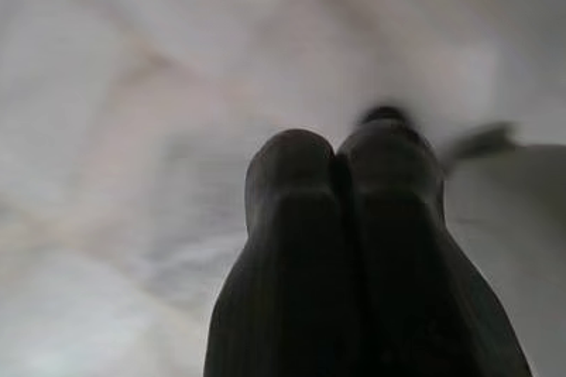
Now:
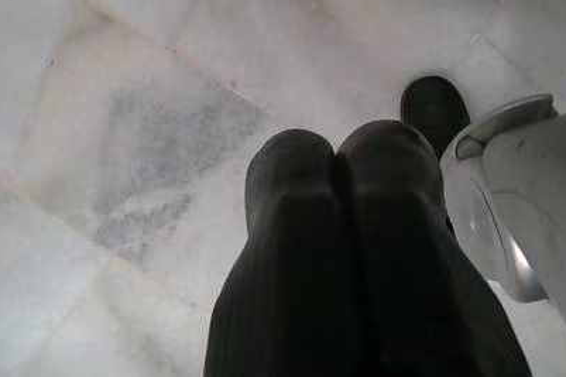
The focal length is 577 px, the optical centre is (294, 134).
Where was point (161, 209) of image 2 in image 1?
[217, 257]
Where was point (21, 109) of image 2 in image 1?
[72, 153]
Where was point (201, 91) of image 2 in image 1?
[261, 135]
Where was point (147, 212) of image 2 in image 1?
[202, 260]
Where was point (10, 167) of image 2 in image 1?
[58, 213]
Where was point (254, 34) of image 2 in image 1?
[318, 78]
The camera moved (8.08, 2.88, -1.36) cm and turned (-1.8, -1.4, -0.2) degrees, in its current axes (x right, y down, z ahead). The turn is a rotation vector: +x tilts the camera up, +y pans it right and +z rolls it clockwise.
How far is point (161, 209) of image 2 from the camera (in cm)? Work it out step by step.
In image 1: (217, 257)
Lens distortion: small
With the camera's turn undone = (217, 257) rotated by (1.8, 1.4, 0.2) degrees = (231, 238)
Parallax in x = 231 − 161 = 70 px
Pixels from centre = 231 − 294 = -63 px
Depth = (focal length × move right − pixels from centre × move ahead) / parallax = (577 × 8.08 − (-63) × (-1.36)) / 70 = (4662.16 − 85.68) / 70 = 4576.48 / 70 = 65.4 cm
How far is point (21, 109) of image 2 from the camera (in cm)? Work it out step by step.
In image 1: (72, 153)
Lens distortion: small
With the camera's turn undone = (72, 153) rotated by (1.8, 1.4, 0.2) degrees = (88, 134)
Parallax in x = 88 − 21 = 67 px
Pixels from centre = 88 − 294 = -206 px
Depth = (focal length × move right − pixels from centre × move ahead) / parallax = (577 × 8.08 − (-206) × (-1.36)) / 67 = (4662.16 − 280.16) / 67 = 4382 / 67 = 65.4 cm
